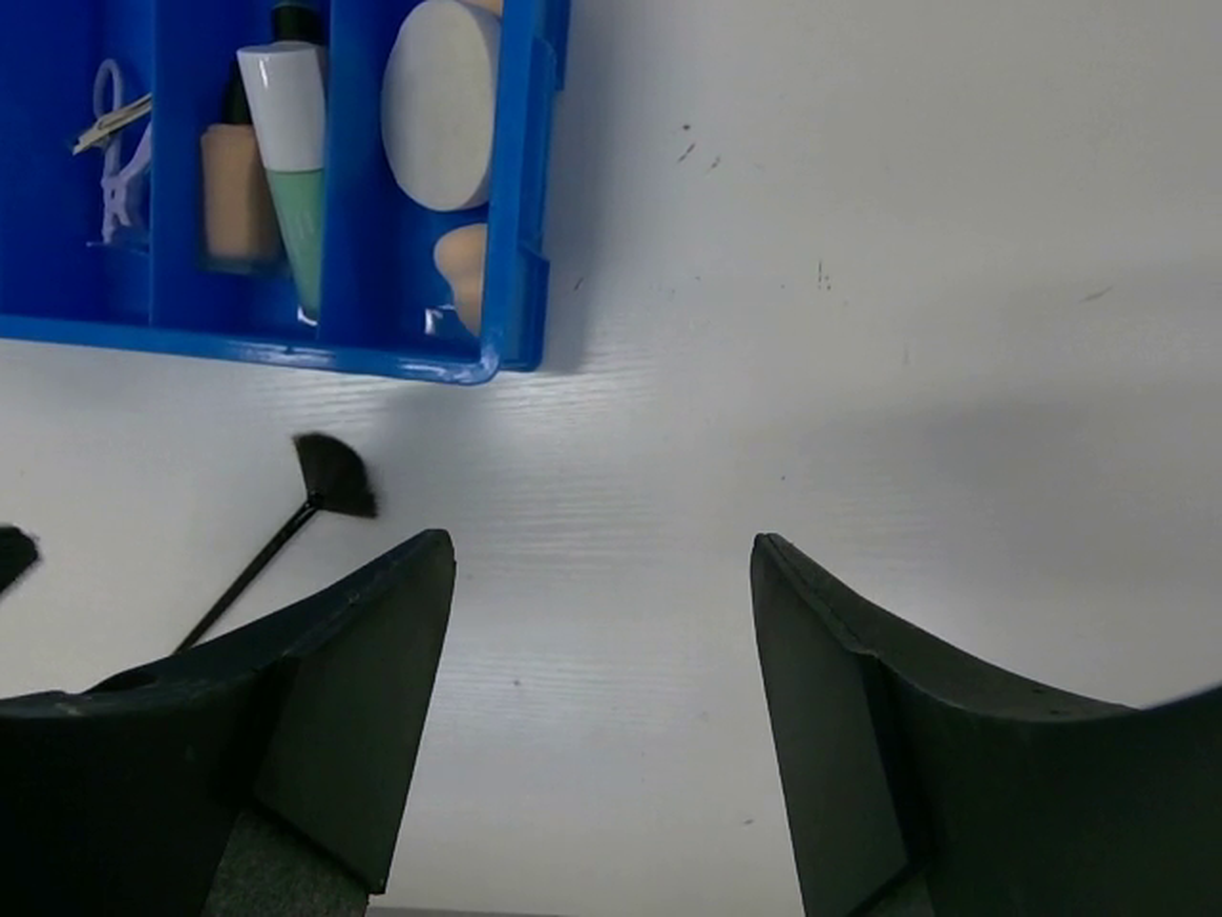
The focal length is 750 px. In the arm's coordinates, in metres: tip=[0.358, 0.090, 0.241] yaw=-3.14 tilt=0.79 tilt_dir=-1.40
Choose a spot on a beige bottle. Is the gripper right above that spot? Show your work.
Beige bottle: pixel (239, 211)
Spot straight below the gripper: (693, 450)
Offset right in the picture ≈ -0.213 m
Offset up in the picture ≈ 0.113 m
Picture right, in the arm's axes = (cos(yaw), sin(yaw)) = (cos(-3.14), sin(-3.14)) = (-1.000, -0.002)
Picture up, in the arm's axes = (-sin(yaw), cos(yaw)) = (0.002, -1.000)
Move = offset right * picture right + offset up * picture up = -0.213 * (-1.000, -0.002) + 0.113 * (0.002, -1.000) = (0.213, -0.113) m
Goal = tip + move = (0.358, 0.090) + (0.213, -0.113) = (0.571, -0.023) m
Distance to move = sqrt(0.213^2 + (-0.113)^2) = 0.241 m
Lined up (within 0.02 m)? 0.241 >= 0.02, so no
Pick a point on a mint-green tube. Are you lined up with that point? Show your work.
Mint-green tube: pixel (294, 190)
Spot straight below the gripper: (693, 450)
Offset right in the picture ≈ -0.170 m
Offset up in the picture ≈ 0.116 m
Picture right, in the arm's axes = (cos(yaw), sin(yaw)) = (cos(-3.14), sin(-3.14)) = (-1.000, -0.002)
Picture up, in the arm's axes = (-sin(yaw), cos(yaw)) = (0.002, -1.000)
Move = offset right * picture right + offset up * picture up = -0.170 * (-1.000, -0.002) + 0.116 * (0.002, -1.000) = (0.170, -0.116) m
Goal = tip + move = (0.358, 0.090) + (0.170, -0.116) = (0.528, -0.026) m
Distance to move = sqrt(0.170^2 + (-0.116)^2) = 0.206 m
Lined up (within 0.02 m)? 0.206 >= 0.02, so no
